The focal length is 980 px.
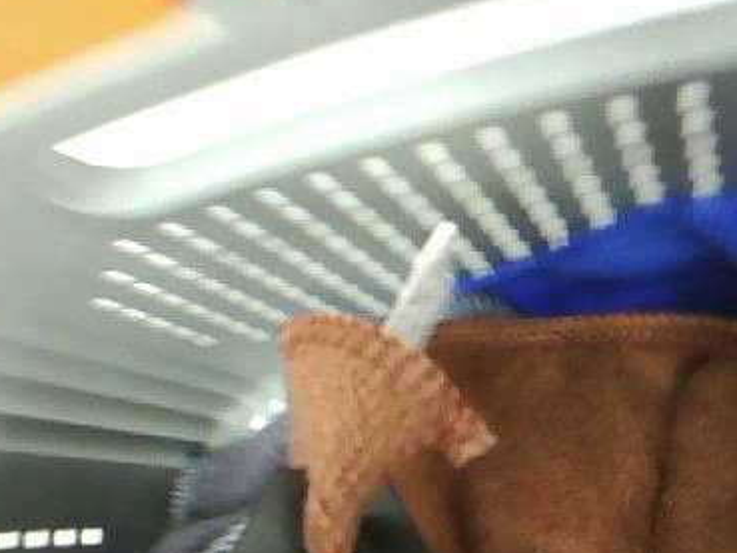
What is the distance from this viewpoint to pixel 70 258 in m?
0.183

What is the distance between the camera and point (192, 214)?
0.577ft

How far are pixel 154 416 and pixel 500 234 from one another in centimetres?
11.4

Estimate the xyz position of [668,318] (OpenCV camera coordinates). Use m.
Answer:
(0.061, 0.009, 0.204)

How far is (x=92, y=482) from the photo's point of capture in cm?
24.8

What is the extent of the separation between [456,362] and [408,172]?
0.195ft

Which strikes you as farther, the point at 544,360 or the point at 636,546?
the point at 544,360

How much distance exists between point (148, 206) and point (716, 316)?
0.123 meters

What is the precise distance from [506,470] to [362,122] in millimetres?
81

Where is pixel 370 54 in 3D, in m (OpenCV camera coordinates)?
(0.000, -0.031, 0.138)

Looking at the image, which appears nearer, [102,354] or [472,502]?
[472,502]

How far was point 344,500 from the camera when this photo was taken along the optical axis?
0.099 metres

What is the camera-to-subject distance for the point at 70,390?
233mm

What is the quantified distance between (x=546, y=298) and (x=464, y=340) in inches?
0.94

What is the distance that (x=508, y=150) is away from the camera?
0.167m

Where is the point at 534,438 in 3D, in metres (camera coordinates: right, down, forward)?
(0.033, 0.033, 0.200)

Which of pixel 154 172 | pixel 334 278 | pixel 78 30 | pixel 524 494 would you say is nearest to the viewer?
pixel 78 30

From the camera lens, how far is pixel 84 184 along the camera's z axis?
164 mm

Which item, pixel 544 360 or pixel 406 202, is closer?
pixel 406 202

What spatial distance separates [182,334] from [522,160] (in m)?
0.103

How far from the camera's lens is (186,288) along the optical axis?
0.209 m

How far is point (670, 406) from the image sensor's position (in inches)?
7.72

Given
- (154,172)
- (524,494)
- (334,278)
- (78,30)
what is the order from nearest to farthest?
(78,30), (154,172), (524,494), (334,278)
